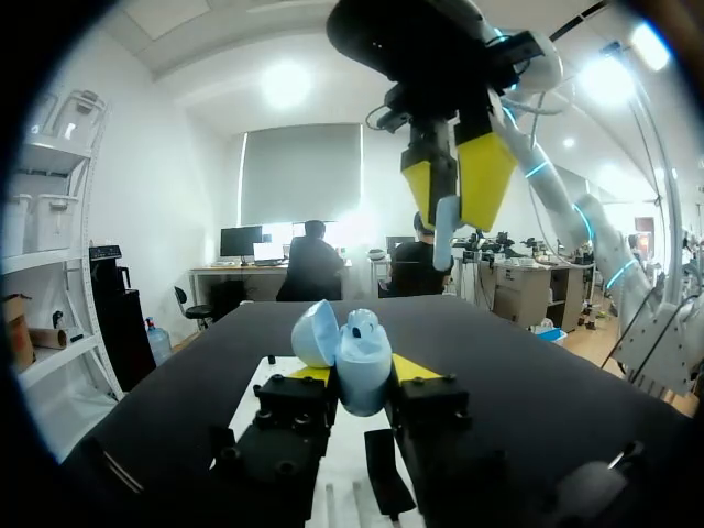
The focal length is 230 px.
Q1. Of the light blue earbud case at column 354, row 350 and the spot at pixel column 199, row 279, which is a longer way from the camera?
a: the spot at pixel column 199, row 279
b: the light blue earbud case at column 354, row 350
A1. a

Q2. Looking at this photo, what's the depth of the spot at pixel column 215, row 168?
a: 0.93 m
b: 2.22 m
c: 1.44 m
A2. b

Q3. Would the spot at pixel column 484, row 226 be farther from the viewpoint than the spot at pixel column 176, row 186?
a: Yes
b: No
A3. b

